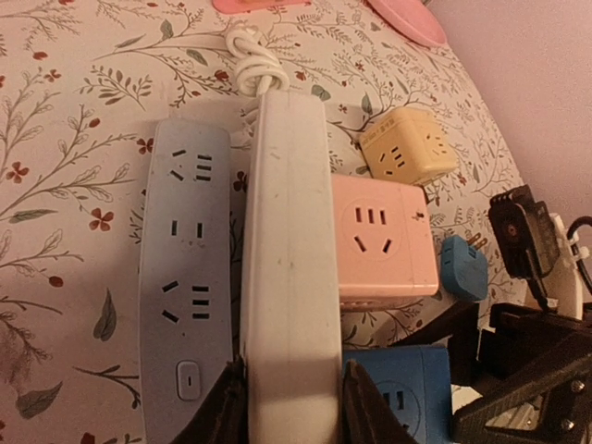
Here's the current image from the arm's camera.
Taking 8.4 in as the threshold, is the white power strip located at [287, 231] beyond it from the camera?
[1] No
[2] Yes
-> [1]
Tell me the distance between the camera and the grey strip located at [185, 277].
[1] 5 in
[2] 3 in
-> [1]
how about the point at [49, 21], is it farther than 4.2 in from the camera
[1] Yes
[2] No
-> [1]
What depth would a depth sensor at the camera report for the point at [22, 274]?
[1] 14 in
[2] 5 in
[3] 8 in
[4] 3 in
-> [2]
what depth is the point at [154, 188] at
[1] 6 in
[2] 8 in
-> [1]
